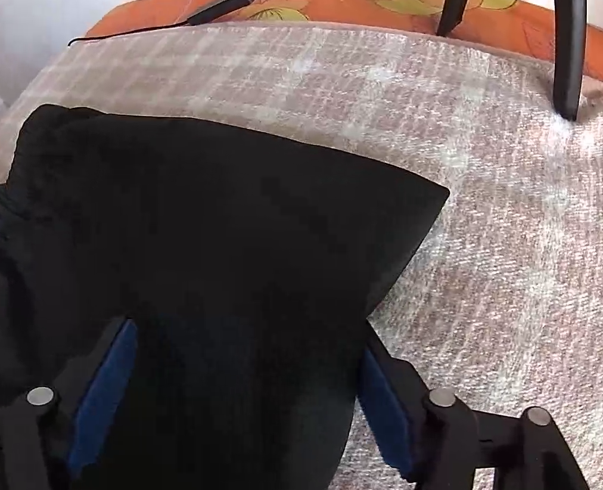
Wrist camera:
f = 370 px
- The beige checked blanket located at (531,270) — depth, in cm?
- Its depth is about 14.3 centimetres.
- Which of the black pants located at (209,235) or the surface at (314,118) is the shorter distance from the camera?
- Should be the black pants located at (209,235).
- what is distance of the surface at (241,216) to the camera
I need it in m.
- The depth is 0.151 metres.
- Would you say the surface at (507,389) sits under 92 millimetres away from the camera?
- No.
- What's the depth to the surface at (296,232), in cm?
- The camera is 14.3 centimetres from the surface at (296,232).
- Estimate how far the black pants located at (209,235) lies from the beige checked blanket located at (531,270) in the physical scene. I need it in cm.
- 14.2 centimetres
